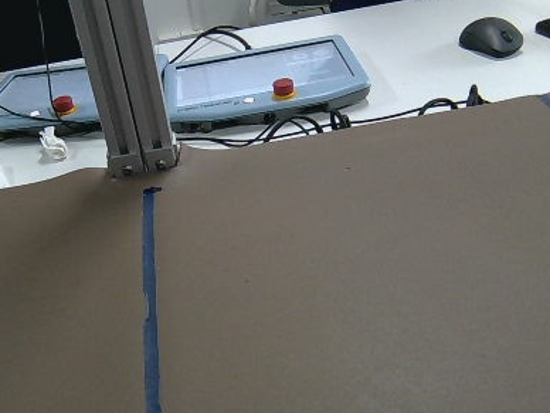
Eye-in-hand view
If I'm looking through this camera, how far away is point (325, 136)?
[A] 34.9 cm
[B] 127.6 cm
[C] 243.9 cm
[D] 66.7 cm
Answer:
D
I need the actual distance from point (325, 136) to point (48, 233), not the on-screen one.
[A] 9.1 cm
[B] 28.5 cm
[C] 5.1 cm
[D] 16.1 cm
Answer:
B
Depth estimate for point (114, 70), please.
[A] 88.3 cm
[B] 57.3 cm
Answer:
B
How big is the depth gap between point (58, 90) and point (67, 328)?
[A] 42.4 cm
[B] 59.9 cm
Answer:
B
